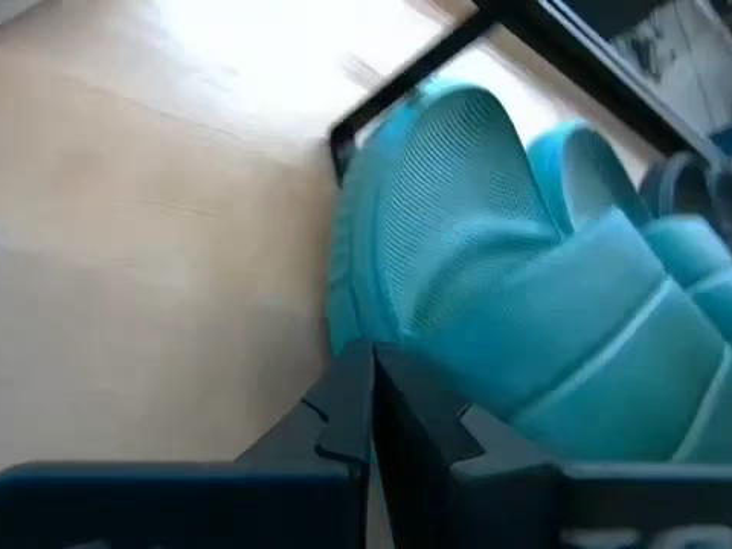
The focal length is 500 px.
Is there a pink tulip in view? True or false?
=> False
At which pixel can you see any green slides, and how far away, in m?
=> column 485, row 261, 0.139 metres
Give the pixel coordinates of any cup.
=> Not in frame
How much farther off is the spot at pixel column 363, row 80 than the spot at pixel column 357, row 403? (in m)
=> 0.111
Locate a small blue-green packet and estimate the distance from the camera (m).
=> No small blue-green packet visible
